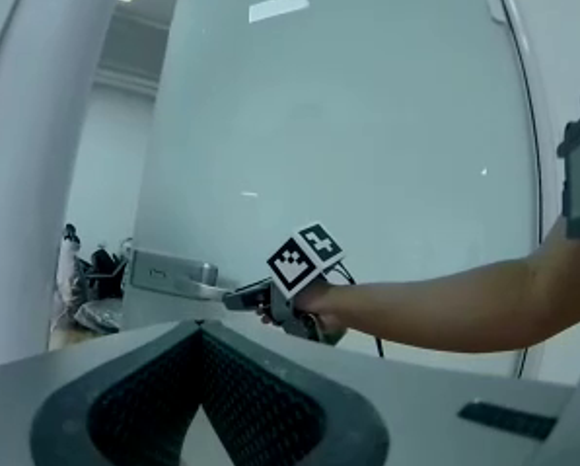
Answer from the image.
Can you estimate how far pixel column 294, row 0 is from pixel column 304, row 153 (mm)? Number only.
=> 389
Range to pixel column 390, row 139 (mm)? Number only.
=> 600
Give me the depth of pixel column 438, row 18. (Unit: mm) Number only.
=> 611
